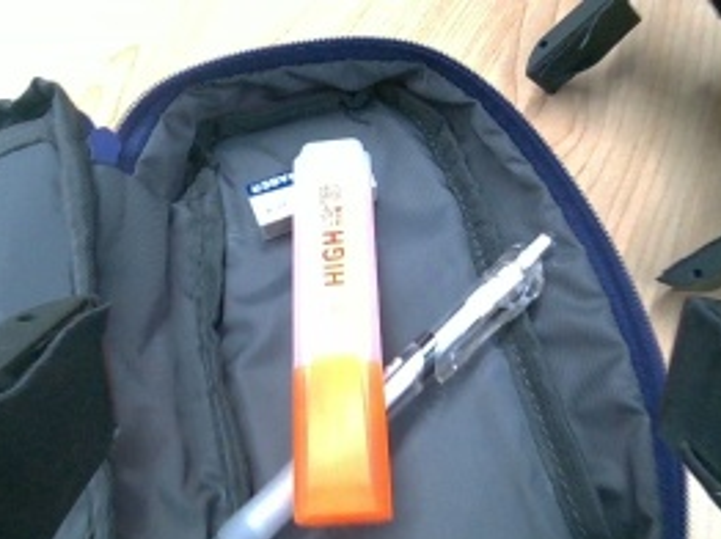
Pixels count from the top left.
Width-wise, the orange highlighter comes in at 0.022 metres.
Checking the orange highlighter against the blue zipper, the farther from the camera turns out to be the blue zipper.
